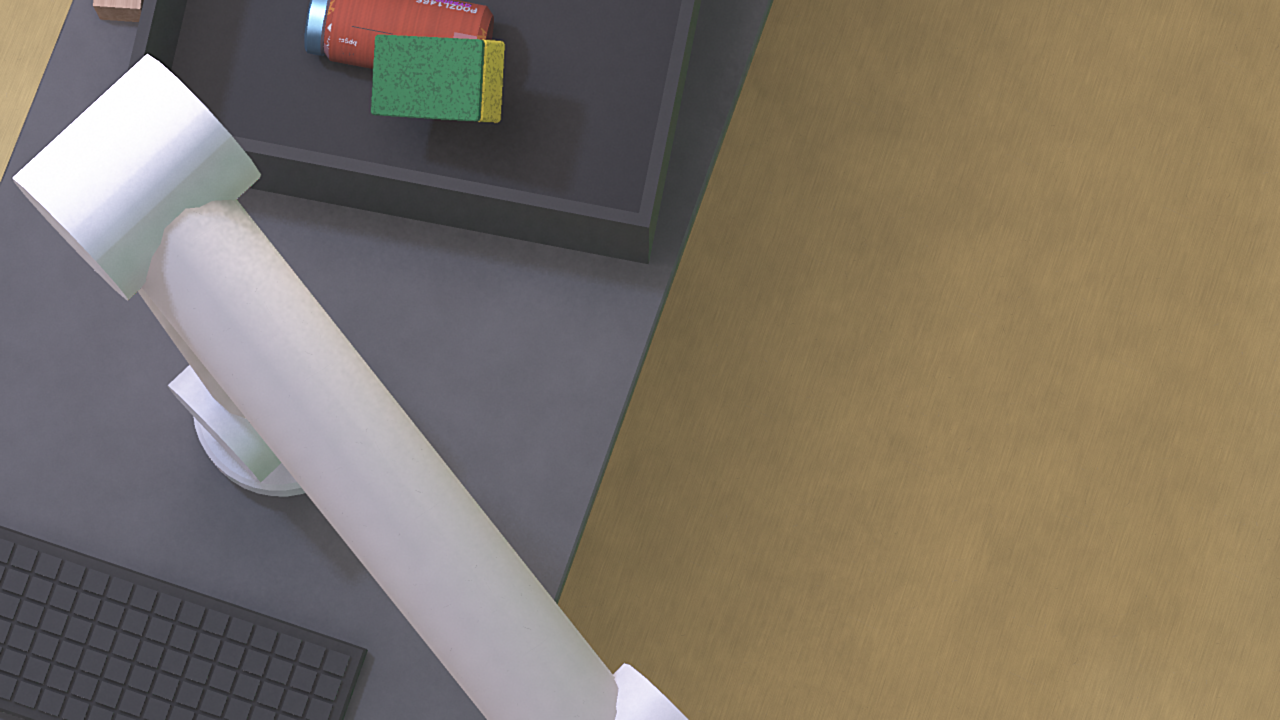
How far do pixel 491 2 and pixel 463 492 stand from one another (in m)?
0.72

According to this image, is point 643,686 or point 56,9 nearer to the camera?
point 643,686

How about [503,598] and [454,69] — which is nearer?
[503,598]

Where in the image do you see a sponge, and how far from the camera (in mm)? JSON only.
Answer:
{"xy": [437, 78], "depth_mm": 2616}

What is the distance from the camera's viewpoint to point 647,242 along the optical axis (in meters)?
2.63

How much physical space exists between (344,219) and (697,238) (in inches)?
28.69

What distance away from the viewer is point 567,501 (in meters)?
2.67

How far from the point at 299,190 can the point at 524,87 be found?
0.19m

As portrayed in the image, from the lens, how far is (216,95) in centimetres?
272.5

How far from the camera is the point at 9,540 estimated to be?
104.16 inches

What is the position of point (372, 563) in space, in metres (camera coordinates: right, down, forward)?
(-0.159, 0.121, 2.098)

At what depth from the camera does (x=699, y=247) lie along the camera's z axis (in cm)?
337.9

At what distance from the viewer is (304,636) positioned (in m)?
2.63

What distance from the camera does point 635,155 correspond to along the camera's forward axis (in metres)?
2.72

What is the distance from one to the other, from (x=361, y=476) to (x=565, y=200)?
0.56 metres

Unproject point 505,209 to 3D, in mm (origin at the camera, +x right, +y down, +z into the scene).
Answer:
(-100, -111, 2617)

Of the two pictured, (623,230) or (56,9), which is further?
(56,9)

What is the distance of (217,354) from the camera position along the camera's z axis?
2072mm
